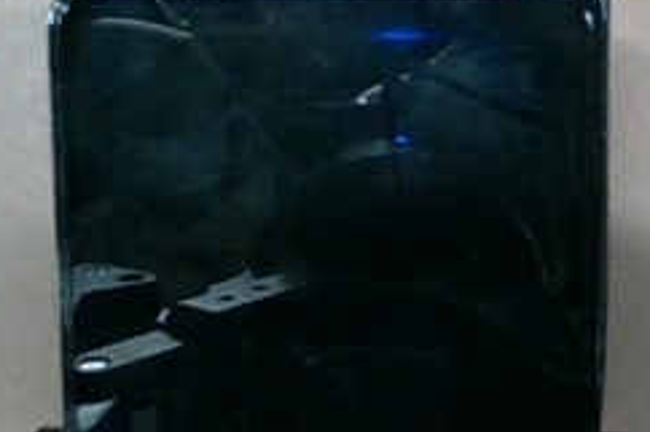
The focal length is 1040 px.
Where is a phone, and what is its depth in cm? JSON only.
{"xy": [334, 175], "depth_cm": 12.6}
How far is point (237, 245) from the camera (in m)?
0.128
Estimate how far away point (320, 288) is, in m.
0.127
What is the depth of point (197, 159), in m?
0.127
